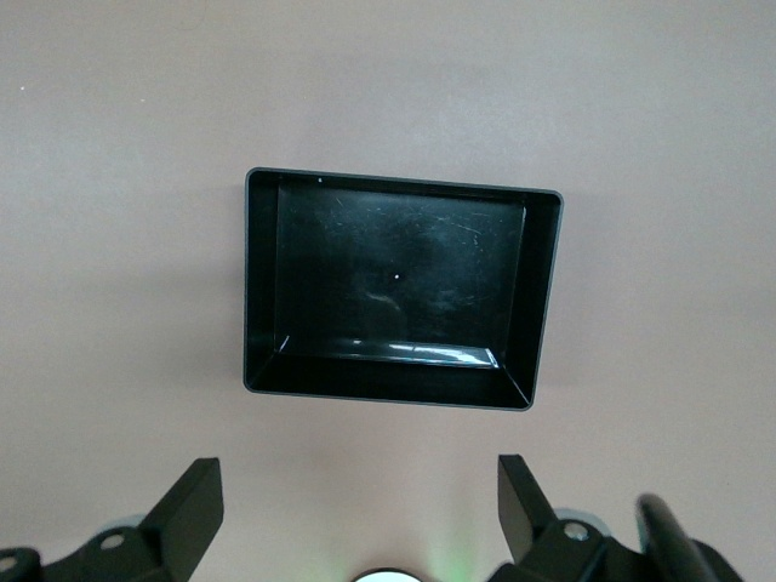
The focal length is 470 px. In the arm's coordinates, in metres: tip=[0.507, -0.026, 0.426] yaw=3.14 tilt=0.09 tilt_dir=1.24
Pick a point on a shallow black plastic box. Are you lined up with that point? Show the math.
Shallow black plastic box: pixel (394, 290)
Spot straight below the gripper: (389, 271)
Error right in the picture ≈ 0.006 m
Error up in the picture ≈ -0.025 m
Picture right, in the arm's axes = (cos(yaw), sin(yaw)) = (cos(3.14), sin(3.14)) = (-1.000, 0.002)
Picture up, in the arm's axes = (-sin(yaw), cos(yaw)) = (-0.002, -1.000)
Move = error right × picture right + error up × picture up = 0.006 × (-1.000, 0.002) + (-0.025) × (-0.002, -1.000) = (-0.006, 0.025) m
Target = tip + move = (0.507, -0.026) + (-0.006, 0.025) = (0.501, -0.001) m
Distance to move = √((-0.006)² + 0.025²) = 0.026 m
Lined up (within 0.02 m)? 0.026 ≥ 0.02, so no
